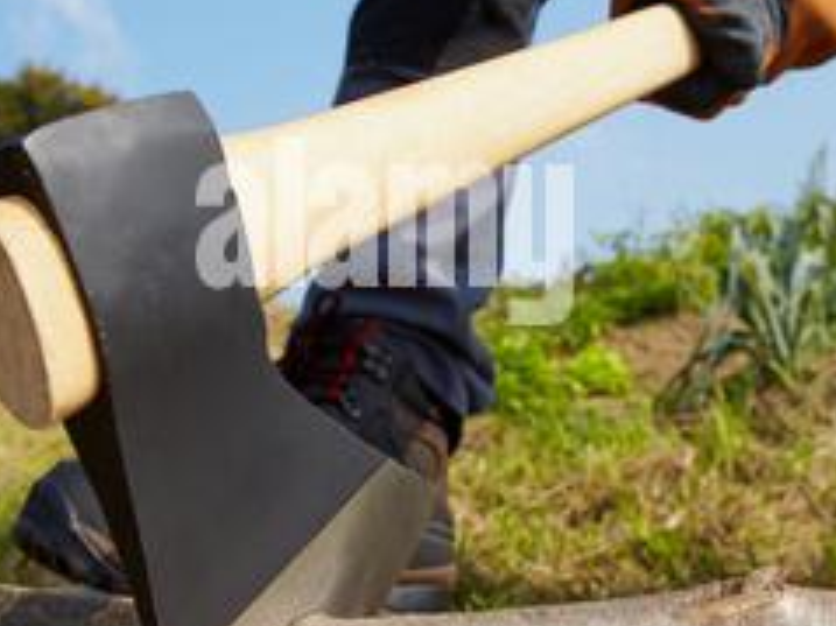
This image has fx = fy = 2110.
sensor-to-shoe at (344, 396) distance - 117.4 cm
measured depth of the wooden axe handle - 83.9 cm
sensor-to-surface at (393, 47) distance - 125.6 cm
